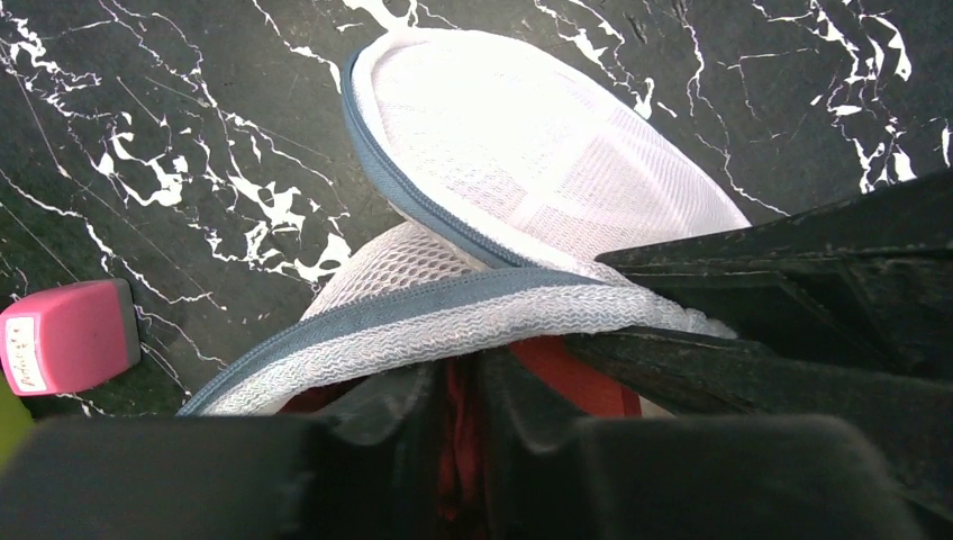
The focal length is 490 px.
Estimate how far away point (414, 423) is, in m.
0.077
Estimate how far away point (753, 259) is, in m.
0.079
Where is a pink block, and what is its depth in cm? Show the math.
Pixel: (69, 339)
Edges: (59, 287), (76, 392)
Span in pixels = √((76 - 59)² + (392 - 287)²) = 106 px
Physical span ≈ 4.3 cm
Depth = focal length · physical span / span in pixels = 490 · 4.3 / 106 = 19.9 cm
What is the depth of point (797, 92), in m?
0.232
